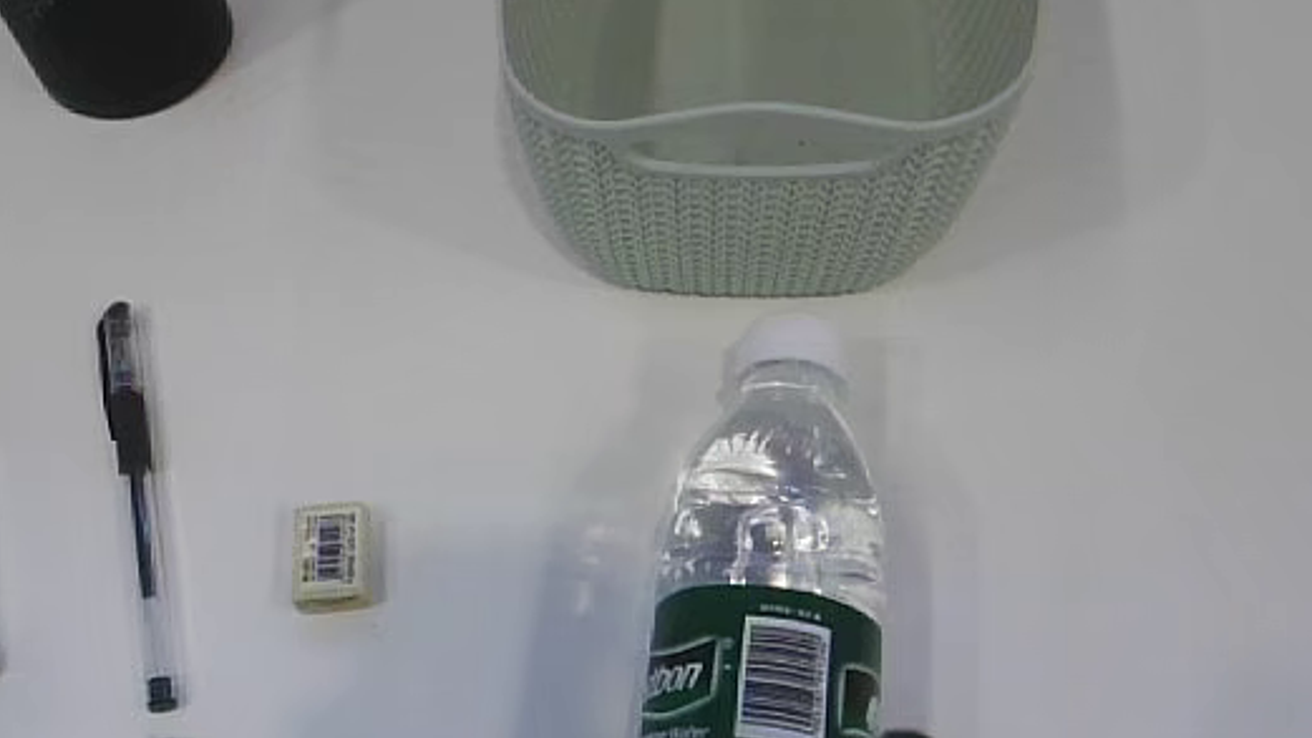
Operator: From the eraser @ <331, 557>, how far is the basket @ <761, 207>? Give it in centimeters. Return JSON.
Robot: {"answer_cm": 16.3}
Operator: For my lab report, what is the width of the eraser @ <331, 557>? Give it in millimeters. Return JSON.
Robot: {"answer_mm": 24}
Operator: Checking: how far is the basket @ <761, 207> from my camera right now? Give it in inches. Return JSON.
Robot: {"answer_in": 14.0}
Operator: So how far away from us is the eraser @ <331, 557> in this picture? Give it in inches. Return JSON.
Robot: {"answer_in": 14.7}
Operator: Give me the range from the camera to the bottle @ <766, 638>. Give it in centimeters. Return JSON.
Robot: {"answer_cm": 30.0}
